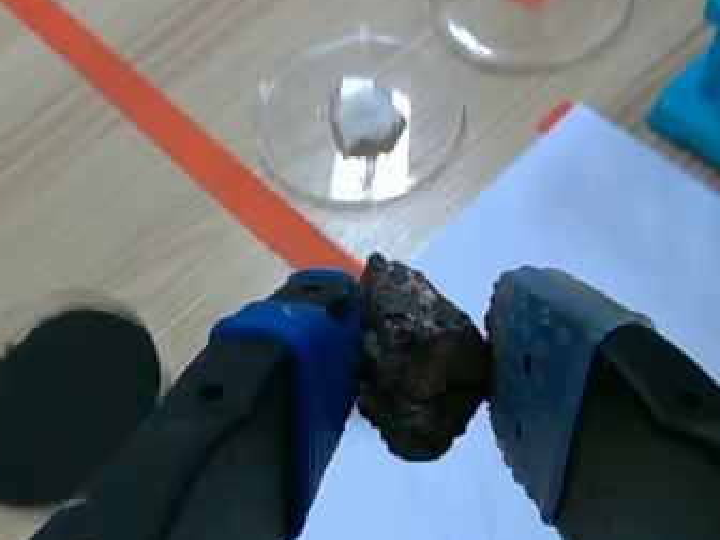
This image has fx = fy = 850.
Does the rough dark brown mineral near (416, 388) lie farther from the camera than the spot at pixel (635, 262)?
No
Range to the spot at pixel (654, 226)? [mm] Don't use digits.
Three hundred twenty-eight millimetres
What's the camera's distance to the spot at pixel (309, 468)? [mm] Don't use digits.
One hundred nineteen millimetres
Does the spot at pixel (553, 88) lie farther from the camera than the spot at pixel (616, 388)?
Yes
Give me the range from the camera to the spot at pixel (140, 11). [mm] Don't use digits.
Four hundred twenty-two millimetres
